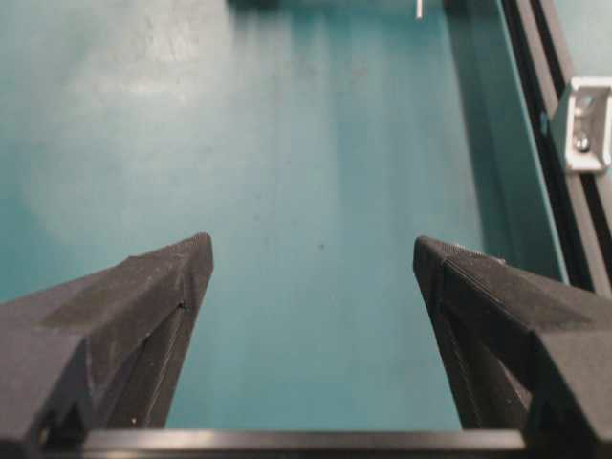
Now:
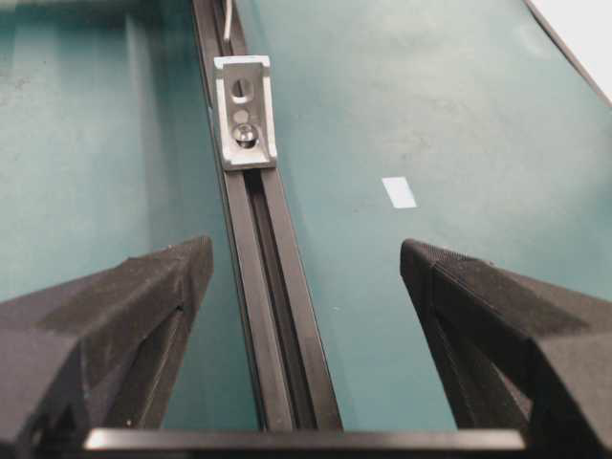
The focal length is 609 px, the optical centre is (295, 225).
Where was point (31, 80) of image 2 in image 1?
[366, 68]
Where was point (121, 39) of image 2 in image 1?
[436, 32]
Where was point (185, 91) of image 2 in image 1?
[495, 85]
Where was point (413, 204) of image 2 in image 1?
out of view
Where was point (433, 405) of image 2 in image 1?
out of view
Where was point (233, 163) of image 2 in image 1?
[574, 167]
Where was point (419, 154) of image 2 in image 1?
out of view
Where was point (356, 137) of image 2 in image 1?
out of view
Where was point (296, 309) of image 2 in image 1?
out of view
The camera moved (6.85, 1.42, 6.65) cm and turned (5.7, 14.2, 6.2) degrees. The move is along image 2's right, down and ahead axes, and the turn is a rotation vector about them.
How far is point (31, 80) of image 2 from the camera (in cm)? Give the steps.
In image 1: (366, 68)
Lens distortion: small
With the camera's turn undone = (366, 68) rotated by (-5.7, -14.2, -6.2) degrees = (201, 132)
Disparity in x = 201 - 31 = 170 px
Pixels from centre = 201 - 295 = -94 px
Depth = (focal length × move right - pixels from centre × move ahead) / disparity = (609 × 6.85 - (-94) × 6.65) / 170 = (4171.65 - (-625.1)) / 170 = 4796.75 / 170 = 28.2 cm
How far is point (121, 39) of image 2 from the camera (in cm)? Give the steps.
In image 1: (436, 32)
Lens distortion: small
With the camera's turn undone = (436, 32) rotated by (-5.7, -14.2, -6.2) degrees = (264, 95)
Disparity in x = 264 - 121 = 143 px
Pixels from centre = 264 - 295 = -31 px
Depth = (focal length × move right - pixels from centre × move ahead) / disparity = (609 × 6.85 - (-31) × 6.65) / 143 = (4171.65 - (-206.15)) / 143 = 4377.8 / 143 = 30.6 cm
